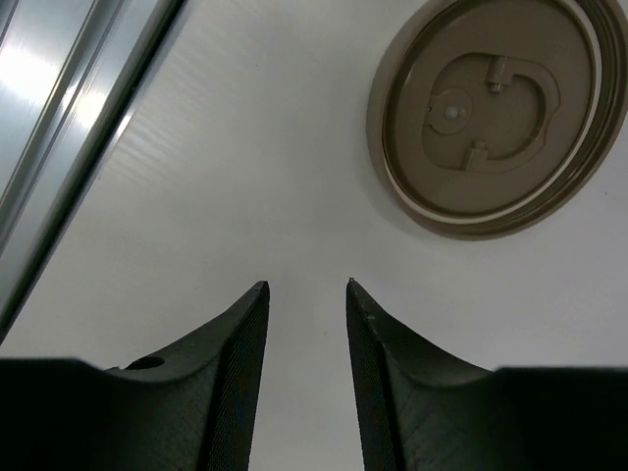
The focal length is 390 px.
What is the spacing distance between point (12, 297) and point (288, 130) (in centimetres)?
16.1

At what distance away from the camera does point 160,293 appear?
0.20 m

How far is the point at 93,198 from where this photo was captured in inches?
6.84

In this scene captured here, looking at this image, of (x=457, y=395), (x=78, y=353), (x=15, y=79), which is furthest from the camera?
(x=78, y=353)

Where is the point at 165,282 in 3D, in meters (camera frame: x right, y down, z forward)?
(-0.077, 0.022, 0.198)

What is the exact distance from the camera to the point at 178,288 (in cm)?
20.1

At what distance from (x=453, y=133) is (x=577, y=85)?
59 mm

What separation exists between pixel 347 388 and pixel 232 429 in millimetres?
179

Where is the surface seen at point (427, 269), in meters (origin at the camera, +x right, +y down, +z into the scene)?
(0.064, 0.017, 0.217)

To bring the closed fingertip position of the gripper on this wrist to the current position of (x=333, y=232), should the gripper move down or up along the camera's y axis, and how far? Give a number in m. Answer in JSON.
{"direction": "up", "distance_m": 0.024}

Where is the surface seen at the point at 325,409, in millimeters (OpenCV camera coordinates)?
(8, 115, 257)

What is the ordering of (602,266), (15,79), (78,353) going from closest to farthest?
(15,79), (78,353), (602,266)

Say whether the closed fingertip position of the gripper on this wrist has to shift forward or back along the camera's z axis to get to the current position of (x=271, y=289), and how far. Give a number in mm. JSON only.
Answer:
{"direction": "forward", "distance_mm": 60}

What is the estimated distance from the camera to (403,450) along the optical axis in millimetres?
63

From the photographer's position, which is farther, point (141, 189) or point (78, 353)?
point (78, 353)

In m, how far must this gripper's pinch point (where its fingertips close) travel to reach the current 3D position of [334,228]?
0.06

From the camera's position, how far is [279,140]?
6.83 inches

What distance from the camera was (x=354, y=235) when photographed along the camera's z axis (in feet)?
0.66

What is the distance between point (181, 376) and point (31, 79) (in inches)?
5.81

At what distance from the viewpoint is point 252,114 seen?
0.17m

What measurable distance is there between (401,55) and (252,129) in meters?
0.07

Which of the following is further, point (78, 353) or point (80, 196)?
point (78, 353)

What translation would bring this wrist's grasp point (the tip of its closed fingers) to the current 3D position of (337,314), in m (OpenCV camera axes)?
(0.017, 0.024, 0.073)

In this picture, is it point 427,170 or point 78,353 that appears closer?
point 427,170

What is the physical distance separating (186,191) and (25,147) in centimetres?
6.7

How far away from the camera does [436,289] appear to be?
0.736 ft

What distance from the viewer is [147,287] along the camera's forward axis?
0.20 m
